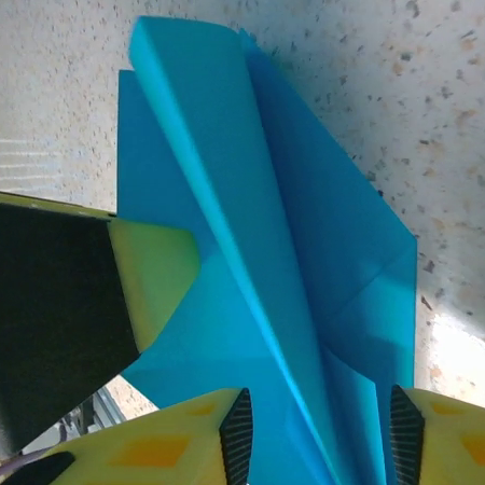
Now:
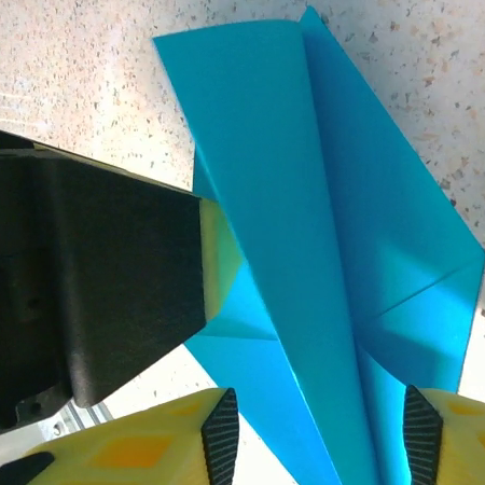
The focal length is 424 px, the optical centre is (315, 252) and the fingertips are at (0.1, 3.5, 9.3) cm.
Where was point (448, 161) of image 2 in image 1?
[371, 153]
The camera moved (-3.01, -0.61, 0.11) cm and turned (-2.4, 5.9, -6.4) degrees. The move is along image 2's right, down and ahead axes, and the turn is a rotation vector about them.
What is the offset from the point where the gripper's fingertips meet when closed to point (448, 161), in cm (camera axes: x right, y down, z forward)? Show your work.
Same point in image 1: (371, 153)
Lens distortion: small
With the camera's turn undone = (371, 153) rotated by (2.4, -5.9, 6.4) degrees = (339, 140)
Disparity in x = 339 − 448 = -109 px
Pixels from centre = 339 − 315 = 24 px
Depth = (focal length × move right − pixels from centre × move ahead) / disparity = (424 × (-3.01) − 24 × 0.11) / (-109) = (-1276.24 − 2.64) / (-109) = -1278.88 / (-109) = 11.7 cm
Right of the camera = (x − centre x) × depth / focal length = (448 − 315) × 11.7 / 424 = 3.7 cm
Down from the camera = (y − centre y) × depth / focal length = (161 − 252) × 11.7 / 424 = -2.5 cm
From the fingertips = (right, down, depth) − fingertips = (3.7, -2.5, 11.7) − (0.1, 3.5, 9.3) = (3.6, -6.0, 2.4) cm
Would the fingertips close on that exact spot? no
